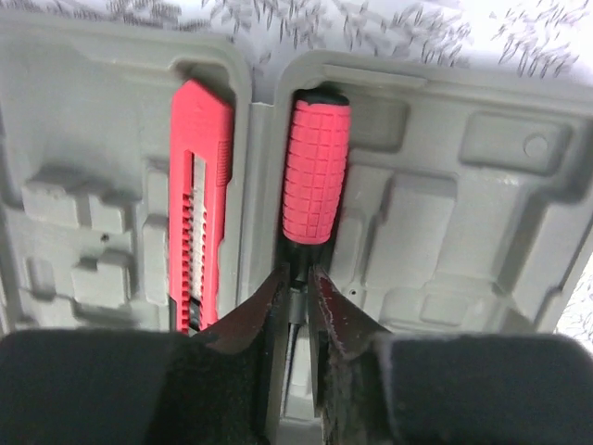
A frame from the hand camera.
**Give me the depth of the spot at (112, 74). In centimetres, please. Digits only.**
14.4

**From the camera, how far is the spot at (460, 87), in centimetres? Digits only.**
12.9

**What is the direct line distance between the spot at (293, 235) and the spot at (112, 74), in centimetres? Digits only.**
9.7

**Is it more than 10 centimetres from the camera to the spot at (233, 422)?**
No.

